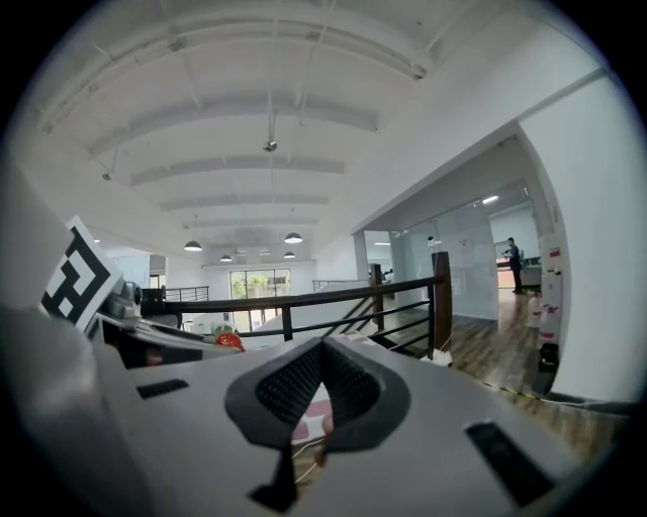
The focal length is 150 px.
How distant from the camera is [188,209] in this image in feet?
11.475

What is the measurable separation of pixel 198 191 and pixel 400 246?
5948mm

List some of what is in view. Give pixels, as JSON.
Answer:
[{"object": "strawberry", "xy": [228, 341]}]

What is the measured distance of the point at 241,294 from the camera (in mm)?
5320

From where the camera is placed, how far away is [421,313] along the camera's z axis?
10.943ft

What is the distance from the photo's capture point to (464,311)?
2509mm

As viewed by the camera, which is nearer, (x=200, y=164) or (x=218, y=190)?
(x=200, y=164)

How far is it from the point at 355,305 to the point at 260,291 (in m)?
4.253

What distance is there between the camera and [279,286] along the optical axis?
18.860 ft

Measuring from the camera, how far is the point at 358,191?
289.0 cm

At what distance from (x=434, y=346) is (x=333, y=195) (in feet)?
13.615

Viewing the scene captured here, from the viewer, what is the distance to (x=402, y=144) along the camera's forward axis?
164.5cm

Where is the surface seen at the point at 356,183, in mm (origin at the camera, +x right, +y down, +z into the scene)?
(633, -1598, 2942)

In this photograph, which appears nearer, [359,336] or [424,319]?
[359,336]

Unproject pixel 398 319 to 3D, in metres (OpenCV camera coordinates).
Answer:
(1.689, 1.386, 3.209)

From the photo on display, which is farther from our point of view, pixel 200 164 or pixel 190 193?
pixel 190 193

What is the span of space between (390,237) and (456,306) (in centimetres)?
258.0

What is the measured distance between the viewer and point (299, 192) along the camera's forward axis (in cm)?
410.4
